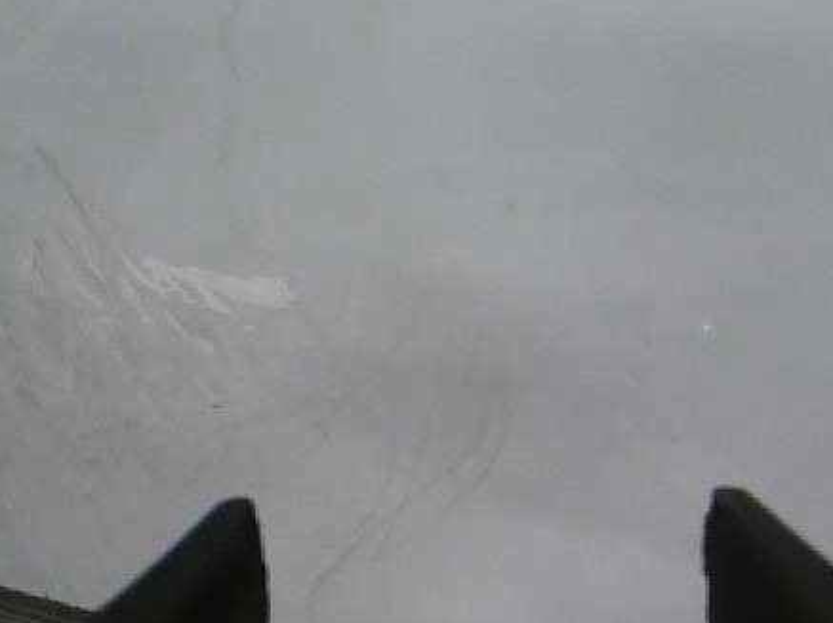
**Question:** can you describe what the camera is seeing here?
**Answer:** the view is mostly a plain grey surface with scuffs, faint curved streaks and a shiny pale patch on the left. two dark, blurry gripper fingers poke in at the bottom left and bottom right. there's also a bit of a dark edge in the bottom left corner.

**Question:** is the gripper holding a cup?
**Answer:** no, it isn't

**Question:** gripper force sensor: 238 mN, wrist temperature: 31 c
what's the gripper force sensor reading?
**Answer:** 238 mN

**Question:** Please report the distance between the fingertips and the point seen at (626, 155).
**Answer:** 12.9 centimetres, roughly.

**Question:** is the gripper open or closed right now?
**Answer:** it's open

